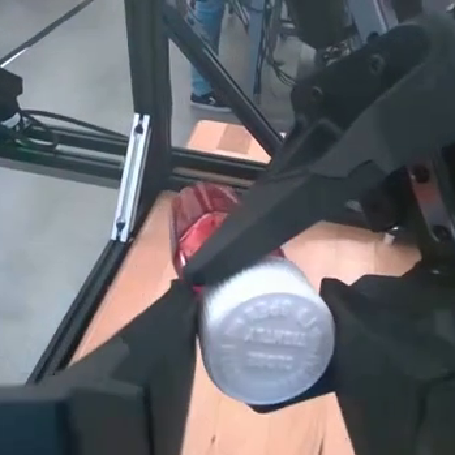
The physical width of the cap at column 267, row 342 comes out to 29mm.
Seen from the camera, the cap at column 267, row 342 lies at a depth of 89mm.
